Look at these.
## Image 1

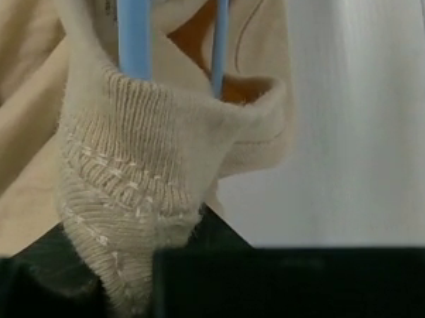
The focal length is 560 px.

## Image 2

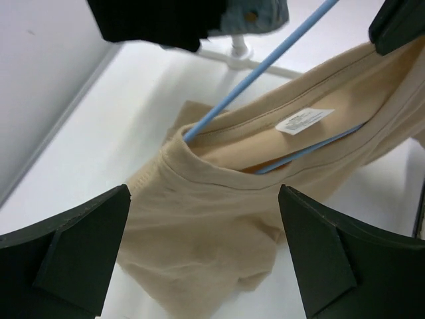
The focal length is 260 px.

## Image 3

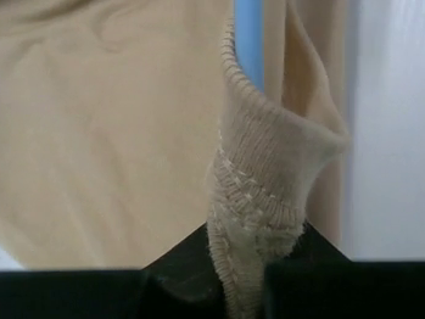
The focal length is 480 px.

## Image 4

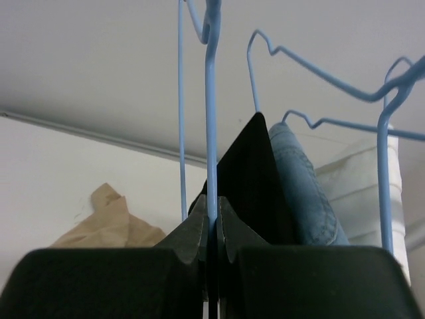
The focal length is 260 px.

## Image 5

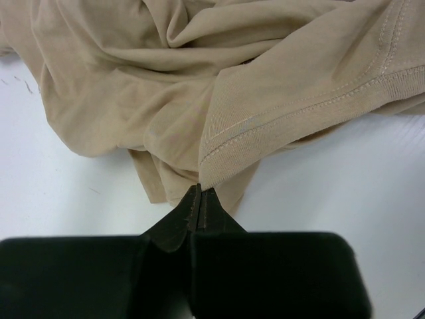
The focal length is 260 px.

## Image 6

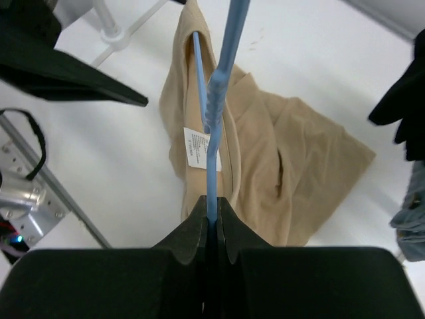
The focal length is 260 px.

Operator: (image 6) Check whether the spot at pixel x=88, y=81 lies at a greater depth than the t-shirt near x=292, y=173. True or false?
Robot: false
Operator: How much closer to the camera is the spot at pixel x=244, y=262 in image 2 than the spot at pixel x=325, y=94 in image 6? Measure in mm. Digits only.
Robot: 193
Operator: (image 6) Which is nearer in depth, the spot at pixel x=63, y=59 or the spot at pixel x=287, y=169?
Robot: spot at pixel x=63, y=59
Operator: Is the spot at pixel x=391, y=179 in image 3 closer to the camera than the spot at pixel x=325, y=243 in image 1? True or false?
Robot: true
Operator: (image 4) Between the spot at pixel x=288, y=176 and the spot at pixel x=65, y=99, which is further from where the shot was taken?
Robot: spot at pixel x=65, y=99
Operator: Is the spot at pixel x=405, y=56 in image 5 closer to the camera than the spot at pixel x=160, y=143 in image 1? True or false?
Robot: false
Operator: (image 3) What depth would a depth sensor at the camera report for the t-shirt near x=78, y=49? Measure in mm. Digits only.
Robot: 268
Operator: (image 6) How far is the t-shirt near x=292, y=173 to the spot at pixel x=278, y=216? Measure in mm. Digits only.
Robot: 82
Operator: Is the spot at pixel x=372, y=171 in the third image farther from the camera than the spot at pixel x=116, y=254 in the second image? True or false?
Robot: true
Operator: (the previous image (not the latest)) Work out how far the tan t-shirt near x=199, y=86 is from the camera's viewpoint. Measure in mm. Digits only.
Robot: 224
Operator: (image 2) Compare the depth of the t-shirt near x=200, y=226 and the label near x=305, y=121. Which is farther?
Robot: t-shirt
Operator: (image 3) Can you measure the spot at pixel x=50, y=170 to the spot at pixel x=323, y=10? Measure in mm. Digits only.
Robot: 176
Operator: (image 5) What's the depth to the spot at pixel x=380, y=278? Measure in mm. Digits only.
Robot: 237
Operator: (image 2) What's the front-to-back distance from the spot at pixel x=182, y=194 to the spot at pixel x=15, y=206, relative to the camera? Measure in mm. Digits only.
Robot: 353
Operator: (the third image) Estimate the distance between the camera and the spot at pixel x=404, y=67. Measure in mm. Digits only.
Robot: 236
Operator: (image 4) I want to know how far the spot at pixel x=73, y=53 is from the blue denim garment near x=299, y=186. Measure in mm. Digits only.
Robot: 606
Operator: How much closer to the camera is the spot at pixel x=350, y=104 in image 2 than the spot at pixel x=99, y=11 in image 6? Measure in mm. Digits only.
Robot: 315
